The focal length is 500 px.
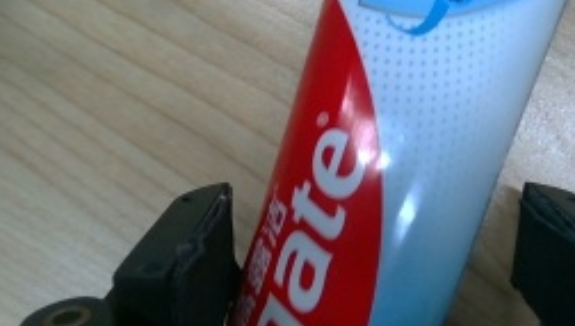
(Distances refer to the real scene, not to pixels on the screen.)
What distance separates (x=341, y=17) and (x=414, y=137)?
2.6 centimetres

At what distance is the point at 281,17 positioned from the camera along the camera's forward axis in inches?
4.63

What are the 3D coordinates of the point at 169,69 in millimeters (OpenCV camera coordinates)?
(-28, -22, 124)

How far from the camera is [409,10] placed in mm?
84

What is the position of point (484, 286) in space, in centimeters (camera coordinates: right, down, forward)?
(4.3, 2.7, 10.3)

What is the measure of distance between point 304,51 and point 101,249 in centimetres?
7.0

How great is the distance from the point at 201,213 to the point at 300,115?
0.074ft

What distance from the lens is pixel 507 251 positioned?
0.102 m

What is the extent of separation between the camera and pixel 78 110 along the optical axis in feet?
0.424

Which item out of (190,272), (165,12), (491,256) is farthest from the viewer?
(165,12)

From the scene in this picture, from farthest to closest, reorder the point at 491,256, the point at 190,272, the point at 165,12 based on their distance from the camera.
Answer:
the point at 165,12 → the point at 491,256 → the point at 190,272

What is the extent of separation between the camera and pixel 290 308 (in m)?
0.071

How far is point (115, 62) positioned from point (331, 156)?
0.232 feet

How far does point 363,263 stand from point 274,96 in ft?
0.169

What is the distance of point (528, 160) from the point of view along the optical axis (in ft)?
0.337

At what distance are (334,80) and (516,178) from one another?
0.159 feet

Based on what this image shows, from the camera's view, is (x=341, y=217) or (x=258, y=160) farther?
(x=258, y=160)

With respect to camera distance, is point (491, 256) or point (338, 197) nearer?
point (338, 197)

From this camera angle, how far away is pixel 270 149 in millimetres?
117

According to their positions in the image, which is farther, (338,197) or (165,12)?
(165,12)

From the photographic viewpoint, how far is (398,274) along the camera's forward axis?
0.076m

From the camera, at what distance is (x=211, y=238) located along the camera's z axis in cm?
7.8

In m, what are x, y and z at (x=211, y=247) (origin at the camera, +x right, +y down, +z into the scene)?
(-0.012, 0.013, 0.078)
